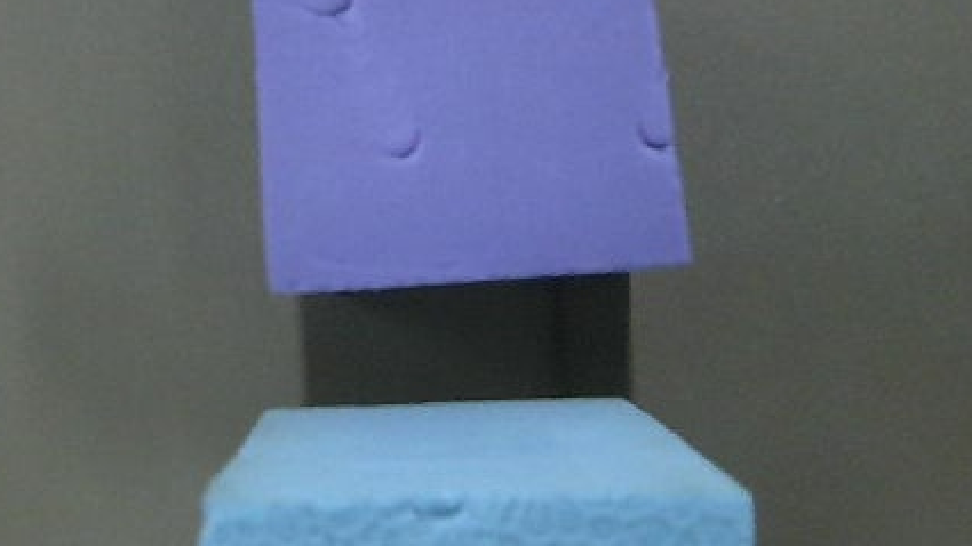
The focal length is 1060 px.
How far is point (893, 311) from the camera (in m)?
0.206
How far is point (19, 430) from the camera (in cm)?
21.5
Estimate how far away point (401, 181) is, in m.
0.154
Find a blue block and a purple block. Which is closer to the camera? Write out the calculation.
Blue block: at (506, 535), depth ≈ 11.5 cm
Purple block: at (460, 81), depth ≈ 15.6 cm
Comparison: 11.5 < 15.6
Closer: blue block
